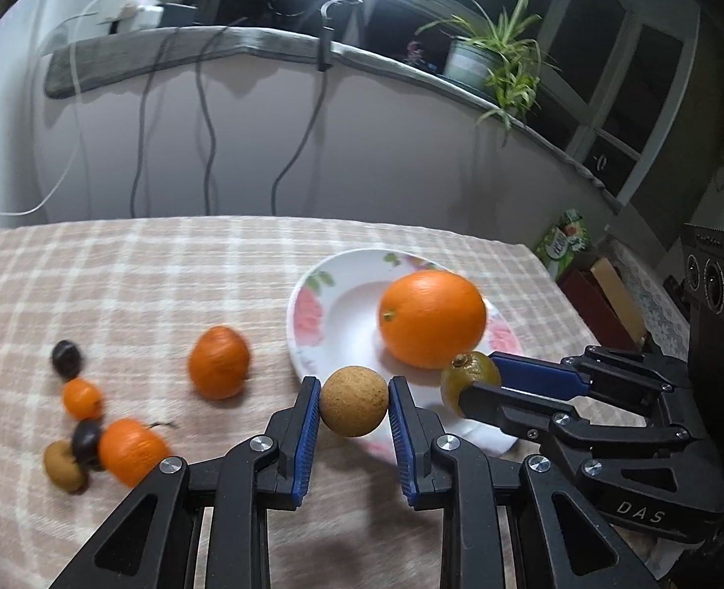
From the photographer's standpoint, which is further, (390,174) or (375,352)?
(390,174)

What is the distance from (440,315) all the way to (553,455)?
0.10 metres

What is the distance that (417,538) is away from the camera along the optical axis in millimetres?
125

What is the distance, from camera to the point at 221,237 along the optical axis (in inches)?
9.80

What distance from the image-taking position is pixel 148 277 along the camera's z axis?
0.629 feet

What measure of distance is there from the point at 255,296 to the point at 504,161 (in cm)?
57.2

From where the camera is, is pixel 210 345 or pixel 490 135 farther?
pixel 490 135

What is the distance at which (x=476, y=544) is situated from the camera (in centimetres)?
4.2

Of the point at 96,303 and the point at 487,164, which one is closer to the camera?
the point at 96,303

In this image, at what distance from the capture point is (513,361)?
0.470 ft

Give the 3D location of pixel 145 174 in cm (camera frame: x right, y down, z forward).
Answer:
(-32.3, -18.5, 34.7)

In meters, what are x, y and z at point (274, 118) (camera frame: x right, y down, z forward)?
(-0.123, -0.252, 0.370)

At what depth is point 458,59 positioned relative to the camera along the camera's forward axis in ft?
1.43

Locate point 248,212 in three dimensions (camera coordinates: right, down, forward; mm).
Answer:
(-187, -136, 465)

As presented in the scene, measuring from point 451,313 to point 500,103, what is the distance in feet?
1.27

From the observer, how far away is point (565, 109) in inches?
46.81

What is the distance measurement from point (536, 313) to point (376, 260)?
229 mm

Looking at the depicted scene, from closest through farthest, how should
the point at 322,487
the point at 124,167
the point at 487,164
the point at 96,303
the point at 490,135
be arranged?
1. the point at 322,487
2. the point at 96,303
3. the point at 124,167
4. the point at 490,135
5. the point at 487,164

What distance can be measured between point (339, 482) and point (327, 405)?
0.226ft

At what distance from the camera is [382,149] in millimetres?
461

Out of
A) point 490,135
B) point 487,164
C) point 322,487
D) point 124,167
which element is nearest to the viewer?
point 322,487

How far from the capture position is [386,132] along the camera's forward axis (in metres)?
0.44

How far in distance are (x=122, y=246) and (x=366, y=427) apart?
9.69 inches
